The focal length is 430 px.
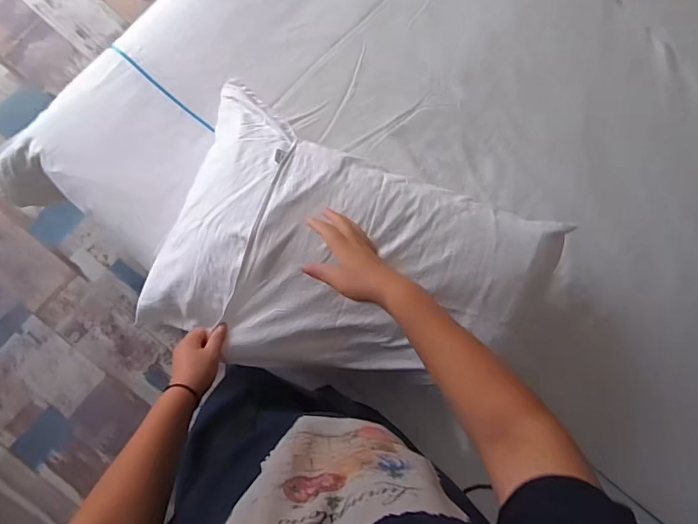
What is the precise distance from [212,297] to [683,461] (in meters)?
1.053

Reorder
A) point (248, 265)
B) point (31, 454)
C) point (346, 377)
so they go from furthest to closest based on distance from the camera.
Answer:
1. point (31, 454)
2. point (346, 377)
3. point (248, 265)

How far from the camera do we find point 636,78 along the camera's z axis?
94.6 cm

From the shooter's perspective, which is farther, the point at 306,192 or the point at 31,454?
the point at 31,454

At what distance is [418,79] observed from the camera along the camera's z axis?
91.4 cm

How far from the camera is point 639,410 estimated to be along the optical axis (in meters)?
0.925

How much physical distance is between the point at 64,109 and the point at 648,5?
137.3 cm

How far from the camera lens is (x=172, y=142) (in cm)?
83.5

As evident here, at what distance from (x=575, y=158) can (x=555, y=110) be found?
115 millimetres

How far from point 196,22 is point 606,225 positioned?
100.5 cm

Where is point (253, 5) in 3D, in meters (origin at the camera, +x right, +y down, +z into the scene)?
(-0.199, -0.531, 0.887)

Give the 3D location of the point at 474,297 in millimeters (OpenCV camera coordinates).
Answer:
(201, 57, 693)

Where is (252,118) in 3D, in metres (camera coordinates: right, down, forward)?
(-0.169, -0.250, 0.749)

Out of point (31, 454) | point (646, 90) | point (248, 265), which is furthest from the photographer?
point (31, 454)

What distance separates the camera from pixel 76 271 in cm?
123.9

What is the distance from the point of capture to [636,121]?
0.949 m

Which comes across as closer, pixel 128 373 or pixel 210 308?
pixel 210 308

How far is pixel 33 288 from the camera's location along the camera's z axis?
1.231 meters

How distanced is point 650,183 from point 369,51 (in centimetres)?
68.8

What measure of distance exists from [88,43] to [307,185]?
43.49 inches

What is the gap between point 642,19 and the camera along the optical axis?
110.7 centimetres

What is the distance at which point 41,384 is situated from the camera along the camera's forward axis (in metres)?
1.202

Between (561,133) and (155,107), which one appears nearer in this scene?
(155,107)
